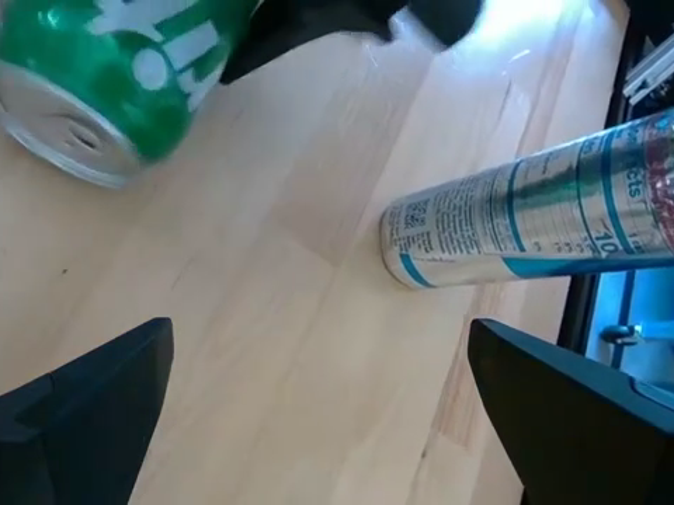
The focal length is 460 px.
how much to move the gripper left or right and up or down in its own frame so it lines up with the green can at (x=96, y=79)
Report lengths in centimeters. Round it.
6 to the left / 6 up

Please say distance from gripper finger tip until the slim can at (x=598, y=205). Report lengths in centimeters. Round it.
12

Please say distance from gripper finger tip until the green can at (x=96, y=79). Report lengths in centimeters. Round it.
10

